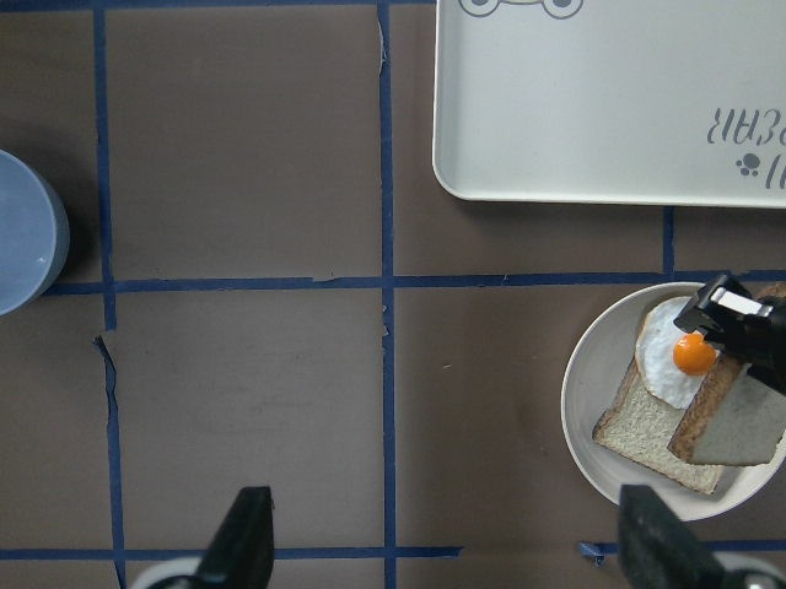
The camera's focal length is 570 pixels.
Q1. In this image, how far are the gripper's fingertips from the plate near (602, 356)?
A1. About 0.366 meters.

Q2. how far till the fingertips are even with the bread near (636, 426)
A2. About 0.309 meters.

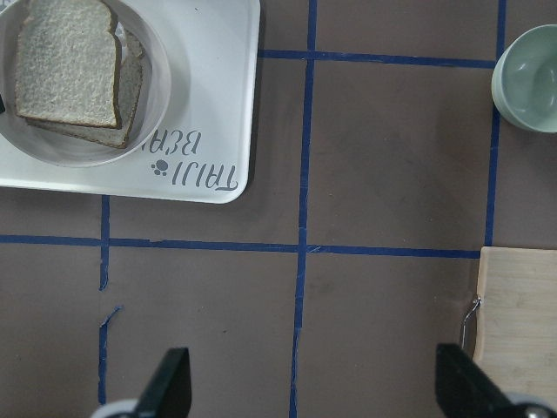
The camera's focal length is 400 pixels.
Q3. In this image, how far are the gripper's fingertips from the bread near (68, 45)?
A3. About 0.422 meters.

